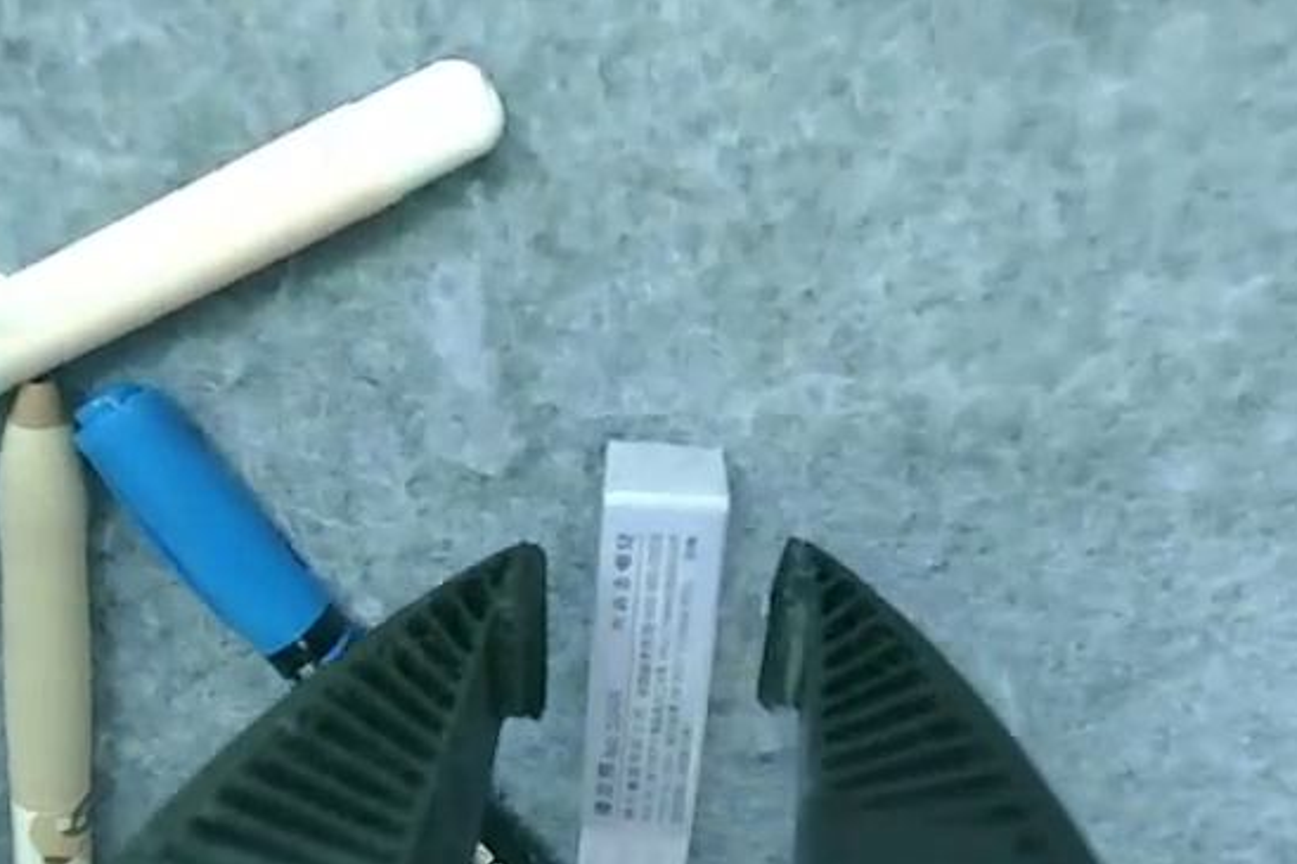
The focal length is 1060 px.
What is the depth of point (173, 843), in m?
0.080
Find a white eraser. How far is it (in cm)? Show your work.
Pixel: (654, 659)
Edges: (589, 655), (710, 664)
Size in pixels = sqrt((710 - 589)^2 + (664 - 655)^2) = 121 px
Physical size: about 1.5 cm
Distance = focal length * physical size / size in pixels = 1060 * 1.5 / 121 = 13.1 cm
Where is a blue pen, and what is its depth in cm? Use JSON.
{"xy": [207, 519], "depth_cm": 14.0}
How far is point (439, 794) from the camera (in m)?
0.092
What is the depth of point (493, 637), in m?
0.114
